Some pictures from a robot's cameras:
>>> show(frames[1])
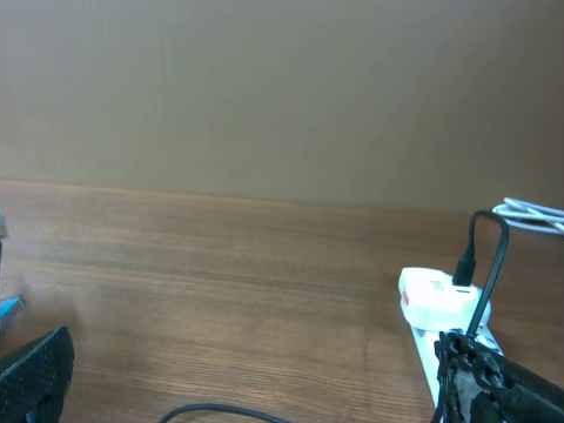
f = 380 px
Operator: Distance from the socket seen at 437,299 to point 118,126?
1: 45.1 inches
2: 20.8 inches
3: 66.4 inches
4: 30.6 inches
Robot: 2
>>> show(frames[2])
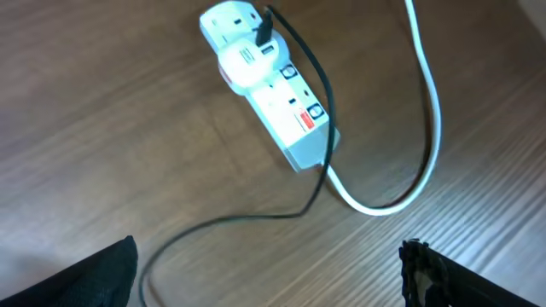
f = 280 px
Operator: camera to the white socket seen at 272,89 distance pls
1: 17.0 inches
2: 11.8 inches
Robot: 2
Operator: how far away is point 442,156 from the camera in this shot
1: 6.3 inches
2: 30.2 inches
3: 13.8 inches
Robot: 3
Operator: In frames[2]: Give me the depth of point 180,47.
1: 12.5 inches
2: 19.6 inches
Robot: 1
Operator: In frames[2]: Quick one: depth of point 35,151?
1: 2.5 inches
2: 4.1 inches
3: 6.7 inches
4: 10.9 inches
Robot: 4
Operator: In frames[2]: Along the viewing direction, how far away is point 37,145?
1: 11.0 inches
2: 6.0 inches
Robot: 1
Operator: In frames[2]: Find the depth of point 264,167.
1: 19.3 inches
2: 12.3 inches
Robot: 2
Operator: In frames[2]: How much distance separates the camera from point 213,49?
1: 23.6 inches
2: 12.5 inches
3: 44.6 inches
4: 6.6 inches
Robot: 2
